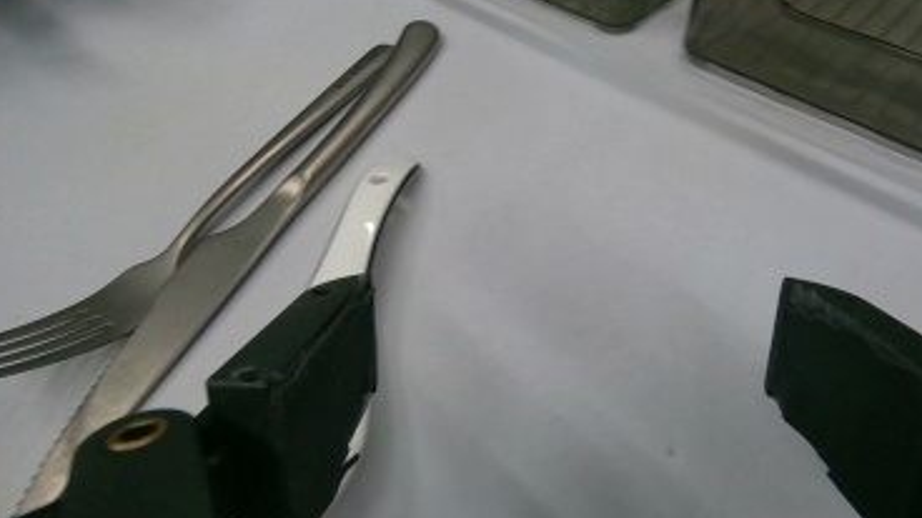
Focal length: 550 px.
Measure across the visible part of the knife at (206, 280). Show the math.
Physical span ≈ 21.4 cm
Edges: (21, 500), (425, 22)
Apparent span = √((425 − 21)² + (500 − 22)²) = 626 px
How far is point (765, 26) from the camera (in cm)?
19.3
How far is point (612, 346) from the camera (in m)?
0.15
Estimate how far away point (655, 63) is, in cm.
22.4
